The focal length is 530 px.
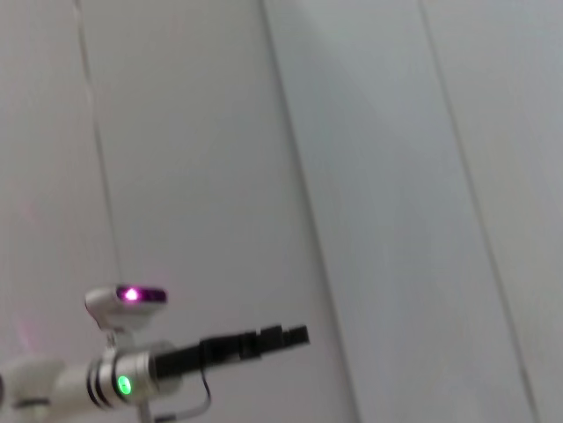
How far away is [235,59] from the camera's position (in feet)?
3.311

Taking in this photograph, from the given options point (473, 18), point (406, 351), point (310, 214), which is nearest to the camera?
point (473, 18)

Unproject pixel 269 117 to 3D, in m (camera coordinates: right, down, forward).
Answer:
(-0.034, -0.181, 1.016)

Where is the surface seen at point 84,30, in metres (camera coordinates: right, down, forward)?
(-0.350, -0.313, 0.925)

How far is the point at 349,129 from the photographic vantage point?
873 mm

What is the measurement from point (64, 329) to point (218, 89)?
0.490 metres

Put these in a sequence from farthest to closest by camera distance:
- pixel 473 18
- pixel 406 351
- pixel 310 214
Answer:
pixel 310 214, pixel 406 351, pixel 473 18

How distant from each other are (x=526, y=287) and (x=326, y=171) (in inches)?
17.03

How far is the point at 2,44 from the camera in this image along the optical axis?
878mm

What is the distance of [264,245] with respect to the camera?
0.982 meters

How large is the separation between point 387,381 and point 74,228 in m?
0.568

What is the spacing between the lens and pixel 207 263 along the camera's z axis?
0.947m

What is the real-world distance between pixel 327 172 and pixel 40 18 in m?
0.551

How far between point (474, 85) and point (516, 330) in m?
0.289

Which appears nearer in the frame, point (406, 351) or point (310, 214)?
point (406, 351)

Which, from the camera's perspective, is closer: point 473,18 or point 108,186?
point 473,18

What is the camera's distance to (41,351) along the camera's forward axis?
2.743 ft

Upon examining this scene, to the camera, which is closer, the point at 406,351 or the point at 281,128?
the point at 406,351

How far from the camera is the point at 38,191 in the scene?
0.871 metres

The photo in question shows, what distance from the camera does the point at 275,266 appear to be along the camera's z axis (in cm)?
98.3

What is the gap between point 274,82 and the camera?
1.031m

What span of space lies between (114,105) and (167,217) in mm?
212

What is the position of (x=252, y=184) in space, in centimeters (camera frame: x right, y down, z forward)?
(-6.4, -5.2, 98.9)
